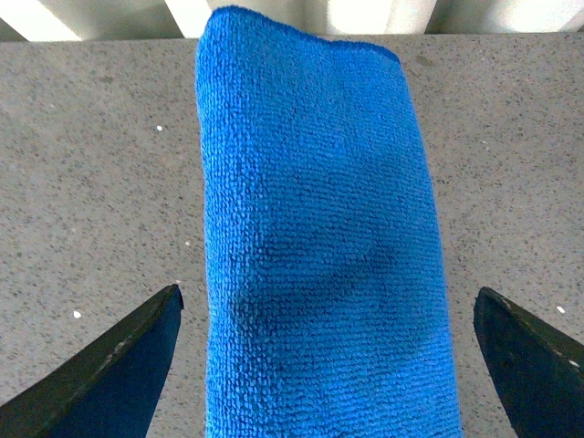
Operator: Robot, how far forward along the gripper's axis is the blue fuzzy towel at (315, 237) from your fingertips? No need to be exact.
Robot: 34 mm.
